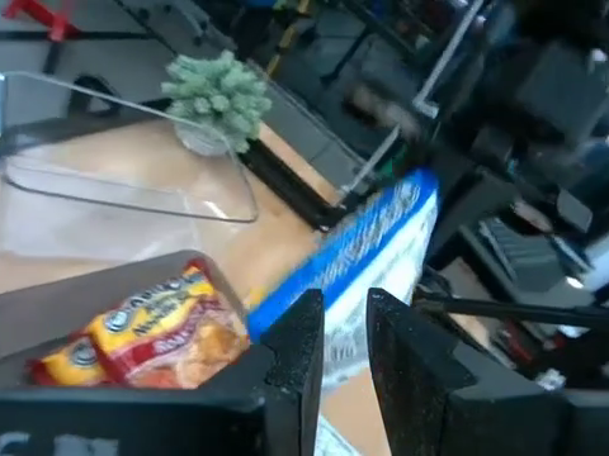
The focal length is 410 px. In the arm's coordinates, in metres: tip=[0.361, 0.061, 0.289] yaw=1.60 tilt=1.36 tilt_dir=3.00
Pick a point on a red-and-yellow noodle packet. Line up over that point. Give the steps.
Red-and-yellow noodle packet: pixel (142, 332)
Spot straight below the gripper: below the image
Error right in the image ≈ -0.007 m
Error up in the image ≈ 0.133 m
Image right, in the arm's axes = (cos(yaw), sin(yaw)) = (cos(1.60), sin(1.60)) = (-0.029, 1.000)
Image up, in the arm's axes = (-sin(yaw), cos(yaw)) = (-1.000, -0.029)
Move = error right · image right + error up · image up = -0.007 · (-0.029, 1.000) + 0.133 · (-1.000, -0.029) = (-0.133, -0.011) m
New position = tip + move = (0.361, 0.061) + (-0.133, -0.011) = (0.228, 0.050) m
Distance to move = √((-0.133)² + (-0.011)²) = 0.133 m
Lined up already (within 0.02 m)? 0.133 ≥ 0.02, so no
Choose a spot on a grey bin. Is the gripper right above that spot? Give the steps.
Grey bin: pixel (4, 322)
Spot straight below the gripper: below the image
Error right in the image ≈ -0.099 m
Error up in the image ≈ 0.149 m
Image right, in the arm's axes = (cos(yaw), sin(yaw)) = (cos(1.60), sin(1.60)) = (-0.029, 1.000)
Image up, in the arm's axes = (-sin(yaw), cos(yaw)) = (-1.000, -0.029)
Move = error right · image right + error up · image up = -0.099 · (-0.029, 1.000) + 0.149 · (-1.000, -0.029) = (-0.146, -0.103) m
New position = tip + move = (0.361, 0.061) + (-0.146, -0.103) = (0.215, -0.042) m
Distance to move = √((-0.146)² + (-0.103)²) = 0.179 m
Lined up (within 0.02 m)? 0.179 ≥ 0.02, so no
